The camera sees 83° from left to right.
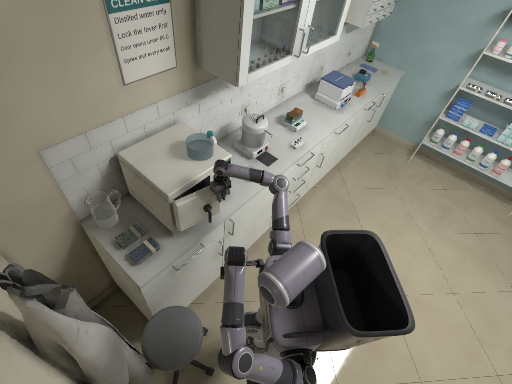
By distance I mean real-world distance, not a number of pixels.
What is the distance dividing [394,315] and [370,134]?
3.454m

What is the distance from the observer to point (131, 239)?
5.005ft

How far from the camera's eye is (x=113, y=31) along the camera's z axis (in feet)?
3.905

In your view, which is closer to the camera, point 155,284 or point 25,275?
point 25,275

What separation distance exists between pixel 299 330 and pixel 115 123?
4.140ft

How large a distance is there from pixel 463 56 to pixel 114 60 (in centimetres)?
340.2

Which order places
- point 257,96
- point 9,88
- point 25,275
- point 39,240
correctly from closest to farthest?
1. point 25,275
2. point 9,88
3. point 39,240
4. point 257,96

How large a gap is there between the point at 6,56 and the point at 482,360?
3328mm

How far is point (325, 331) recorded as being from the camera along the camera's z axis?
0.986m

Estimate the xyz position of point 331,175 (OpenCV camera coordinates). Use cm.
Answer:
(88.4, -19.3, 337.3)

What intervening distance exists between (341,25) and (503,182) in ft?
8.389

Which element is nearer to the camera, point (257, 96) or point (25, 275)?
point (25, 275)

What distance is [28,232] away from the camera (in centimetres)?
140.4

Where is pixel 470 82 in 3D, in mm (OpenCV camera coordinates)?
(2233, -1140, 3000)

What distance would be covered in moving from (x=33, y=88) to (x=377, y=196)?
10.172ft

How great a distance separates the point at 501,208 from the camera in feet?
10.891

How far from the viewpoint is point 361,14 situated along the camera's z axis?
101.49 inches

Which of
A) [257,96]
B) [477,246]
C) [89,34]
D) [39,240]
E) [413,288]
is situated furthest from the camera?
[477,246]

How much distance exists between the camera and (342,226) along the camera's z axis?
9.486 feet

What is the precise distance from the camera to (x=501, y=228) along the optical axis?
3112 mm

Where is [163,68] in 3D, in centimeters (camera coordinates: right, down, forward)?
(-47.3, -63.1, 147.3)

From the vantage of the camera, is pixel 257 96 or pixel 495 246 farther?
pixel 495 246

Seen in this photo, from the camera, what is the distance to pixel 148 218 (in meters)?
1.660
